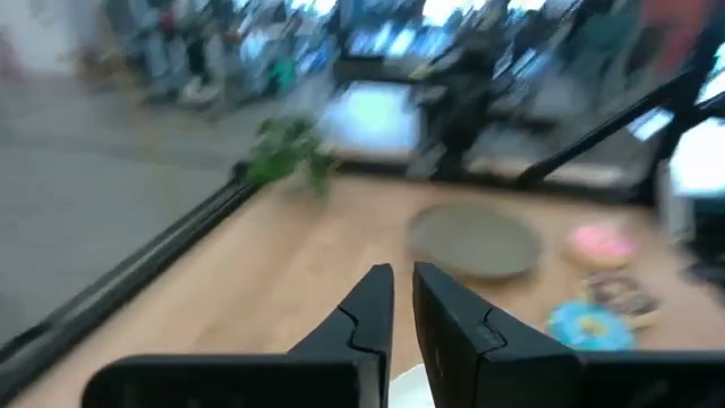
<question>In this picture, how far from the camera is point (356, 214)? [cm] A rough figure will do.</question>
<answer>64 cm</answer>
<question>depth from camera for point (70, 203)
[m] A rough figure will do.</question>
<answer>2.21 m</answer>
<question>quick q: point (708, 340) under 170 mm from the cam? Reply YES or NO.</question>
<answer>NO</answer>
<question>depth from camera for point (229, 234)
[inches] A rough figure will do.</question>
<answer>23 in</answer>
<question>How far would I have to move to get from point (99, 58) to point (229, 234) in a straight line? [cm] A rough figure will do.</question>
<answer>400 cm</answer>
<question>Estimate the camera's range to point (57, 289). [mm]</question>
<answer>1570 mm</answer>
